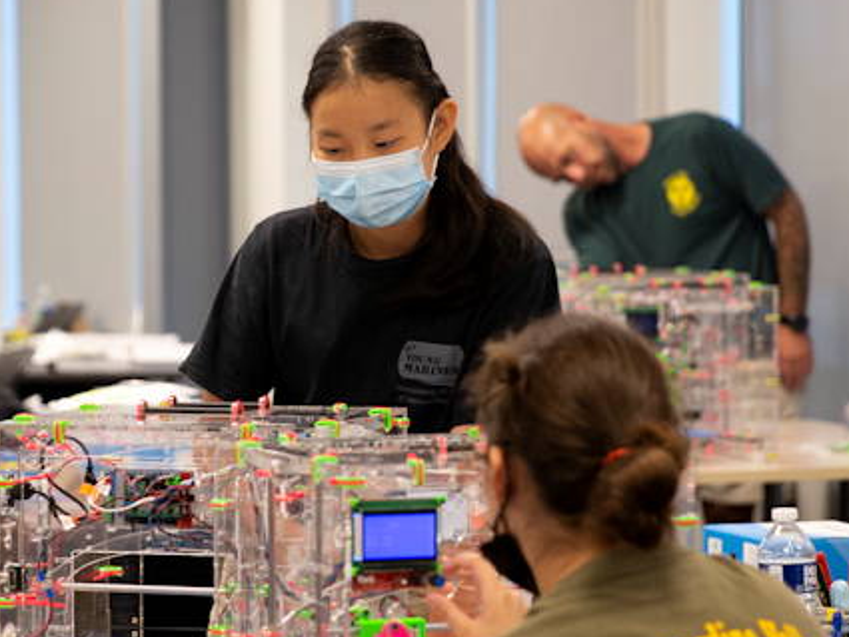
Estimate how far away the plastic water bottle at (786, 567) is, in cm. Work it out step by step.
Opposite edges: (773, 509), (824, 615)
Actual span ≈ 14.2 cm
Span in pixels = √((824 − 773)² + (615 − 509)²) = 118 px
Focal length ≈ 2630 px
Depth = focal length × actual span ÷ span in pixels = 2630 × 14.2 ÷ 118 = 316.5 cm
